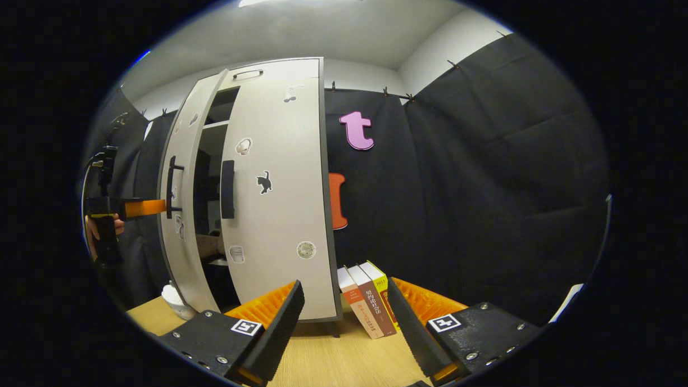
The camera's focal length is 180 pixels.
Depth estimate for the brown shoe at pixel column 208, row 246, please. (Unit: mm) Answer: Its depth is about 347 mm.
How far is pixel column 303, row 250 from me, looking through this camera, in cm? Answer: 38.5 cm, roughly.
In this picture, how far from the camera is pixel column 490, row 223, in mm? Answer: Roughly 559 mm.
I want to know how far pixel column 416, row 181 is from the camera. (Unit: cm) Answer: Roughly 96.0 cm from the viewpoint.
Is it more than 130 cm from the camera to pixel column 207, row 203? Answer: no
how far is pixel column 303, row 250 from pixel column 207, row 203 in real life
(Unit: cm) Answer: Roughly 57.5 cm.
